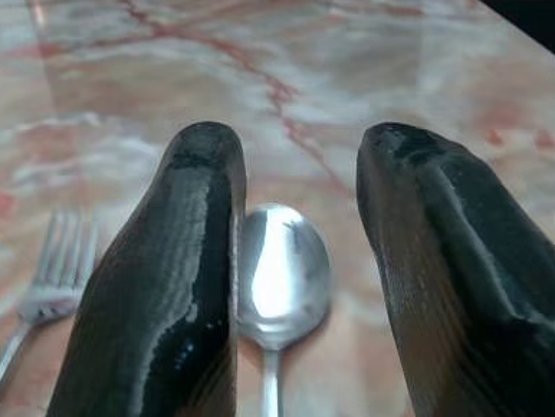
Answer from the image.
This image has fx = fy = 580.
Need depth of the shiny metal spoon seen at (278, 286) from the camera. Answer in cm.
18.2
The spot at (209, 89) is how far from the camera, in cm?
38.3
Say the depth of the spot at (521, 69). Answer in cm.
38.8
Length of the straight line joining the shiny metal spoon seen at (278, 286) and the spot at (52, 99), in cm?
27.6
